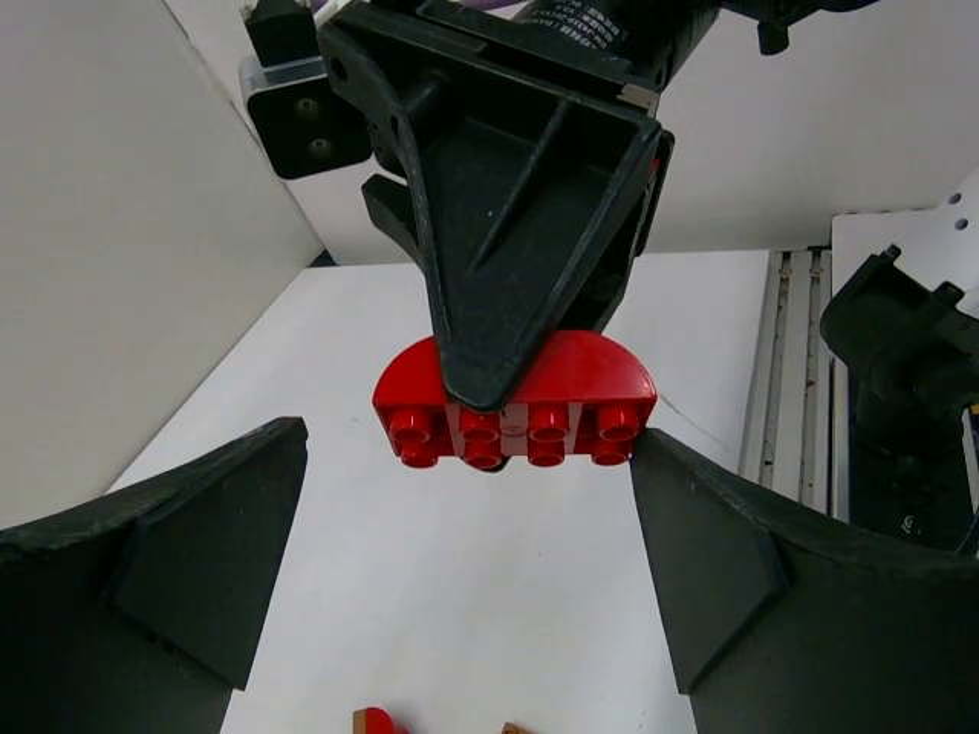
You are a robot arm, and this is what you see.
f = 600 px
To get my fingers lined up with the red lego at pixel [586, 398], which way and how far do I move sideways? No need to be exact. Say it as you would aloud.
Twenty-seven millimetres right

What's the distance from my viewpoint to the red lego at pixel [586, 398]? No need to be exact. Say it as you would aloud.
One hundred thirty millimetres

